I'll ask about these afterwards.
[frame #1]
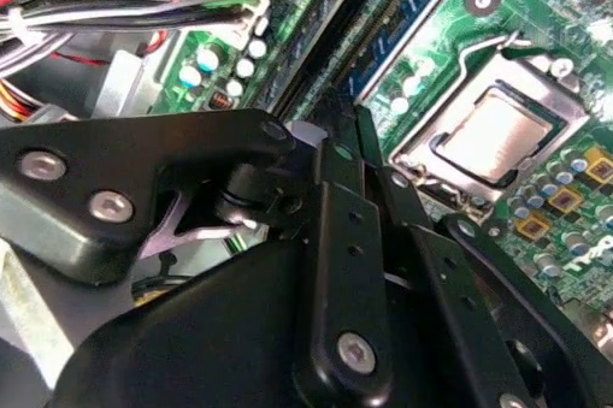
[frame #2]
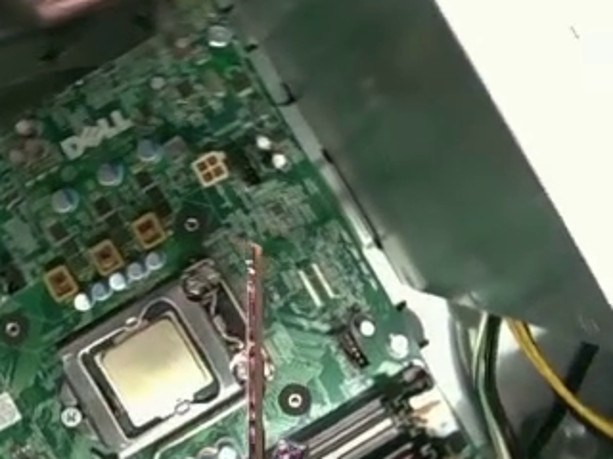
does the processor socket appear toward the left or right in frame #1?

Right

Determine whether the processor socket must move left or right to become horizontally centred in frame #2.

Right

